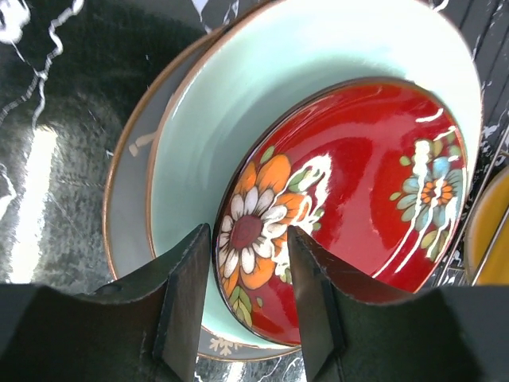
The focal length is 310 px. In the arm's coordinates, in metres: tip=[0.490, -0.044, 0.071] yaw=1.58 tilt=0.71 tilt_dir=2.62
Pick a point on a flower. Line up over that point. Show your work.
Flower: at (251, 240)
Where the gripper would land: (247, 230)
Error right in the picture ≈ 0.004 m
Error up in the picture ≈ -0.007 m
Picture right, in the arm's axes = (cos(yaw), sin(yaw)) = (cos(1.58), sin(1.58)) = (-0.009, 1.000)
Picture up, in the arm's axes = (-sin(yaw), cos(yaw)) = (-1.000, -0.009)
Move = error right × picture right + error up × picture up = 0.004 × (-0.009, 1.000) + (-0.007) × (-1.000, -0.009) = (0.007, 0.004) m
New position = tip + move = (0.490, -0.044) + (0.007, 0.004) = (0.497, -0.040) m
Length of the move = √(0.007² + 0.004²) = 0.008 m
Lined up before moving (within 0.02 m)? 0.008 < 0.02, so yes
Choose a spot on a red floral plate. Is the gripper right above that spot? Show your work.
Red floral plate: at (361, 167)
Where the gripper would land: (247, 230)
Error right in the picture ≈ 0.066 m
Error up in the picture ≈ 0.028 m
Picture right, in the arm's axes = (cos(yaw), sin(yaw)) = (cos(1.58), sin(1.58)) = (-0.009, 1.000)
Picture up, in the arm's axes = (-sin(yaw), cos(yaw)) = (-1.000, -0.009)
Move = error right × picture right + error up × picture up = 0.066 × (-0.009, 1.000) + 0.028 × (-1.000, -0.009) = (-0.029, 0.066) m
New position = tip + move = (0.490, -0.044) + (-0.029, 0.066) = (0.461, 0.022) m
Length of the move = √((-0.029)² + 0.066²) = 0.072 m
Lined up (within 0.02 m)? 0.072 ≥ 0.02, so no
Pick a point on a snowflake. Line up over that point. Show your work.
Snowflake: at (223, 346)
Where the gripper would land: (247, 230)
Error right in the picture ≈ -0.006 m
Error up in the picture ≈ -0.086 m
Picture right, in the arm's axes = (cos(yaw), sin(yaw)) = (cos(1.58), sin(1.58)) = (-0.009, 1.000)
Picture up, in the arm's axes = (-sin(yaw), cos(yaw)) = (-1.000, -0.009)
Move = error right × picture right + error up × picture up = -0.006 × (-0.009, 1.000) + (-0.086) × (-1.000, -0.009) = (0.086, -0.005) m
New position = tip + move = (0.490, -0.044) + (0.086, -0.005) = (0.576, -0.049) m
Length of the move = √(0.086² + (-0.005)²) = 0.086 m
Lined up before moving (within 0.02 m)? 0.086 ≥ 0.02, so no
